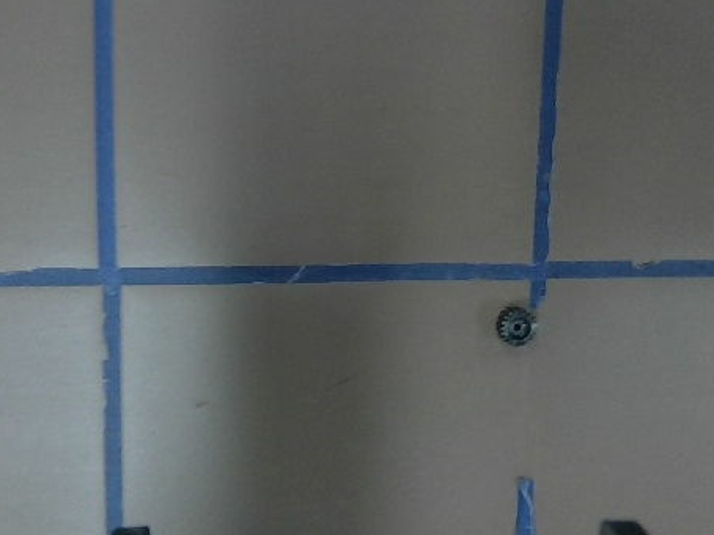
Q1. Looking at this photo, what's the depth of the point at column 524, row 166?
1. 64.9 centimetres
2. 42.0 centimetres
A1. 2

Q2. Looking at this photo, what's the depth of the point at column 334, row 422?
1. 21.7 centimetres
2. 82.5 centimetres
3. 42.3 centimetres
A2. 3

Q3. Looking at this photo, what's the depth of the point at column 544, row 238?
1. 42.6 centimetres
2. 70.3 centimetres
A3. 1

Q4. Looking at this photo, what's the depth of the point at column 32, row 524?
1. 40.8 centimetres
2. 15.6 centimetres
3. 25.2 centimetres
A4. 1

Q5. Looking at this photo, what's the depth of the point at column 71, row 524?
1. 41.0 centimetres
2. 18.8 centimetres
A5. 1

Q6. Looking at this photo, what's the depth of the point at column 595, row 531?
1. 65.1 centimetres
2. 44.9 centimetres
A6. 2

